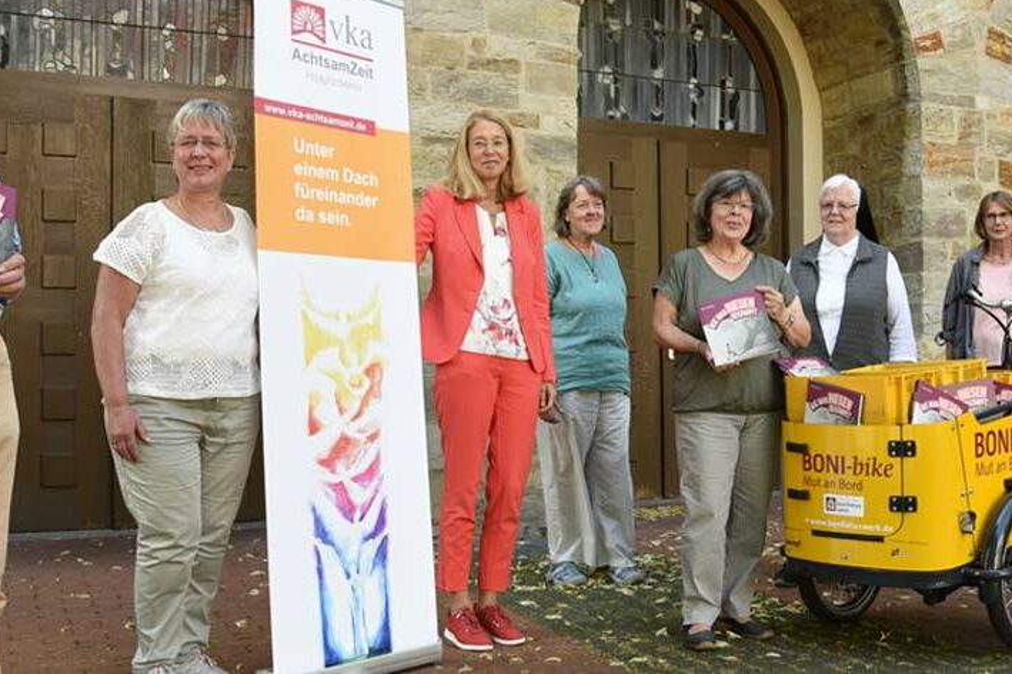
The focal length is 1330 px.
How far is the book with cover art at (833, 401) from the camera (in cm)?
397.5
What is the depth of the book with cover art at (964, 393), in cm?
391.6
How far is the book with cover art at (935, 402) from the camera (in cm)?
382.0
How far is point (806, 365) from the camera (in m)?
4.19
